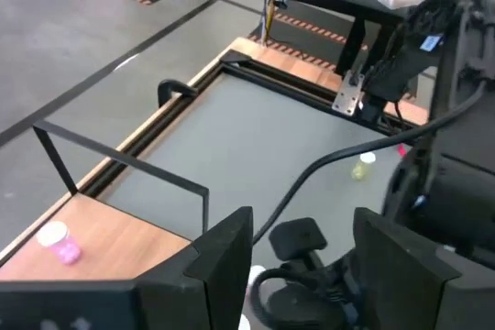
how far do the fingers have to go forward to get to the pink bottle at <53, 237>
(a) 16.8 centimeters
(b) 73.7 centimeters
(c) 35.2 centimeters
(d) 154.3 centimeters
(a)
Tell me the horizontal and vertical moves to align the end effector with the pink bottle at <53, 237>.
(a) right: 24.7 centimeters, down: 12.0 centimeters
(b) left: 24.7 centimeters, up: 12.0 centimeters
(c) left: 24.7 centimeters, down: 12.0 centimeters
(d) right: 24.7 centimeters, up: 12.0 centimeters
(c)
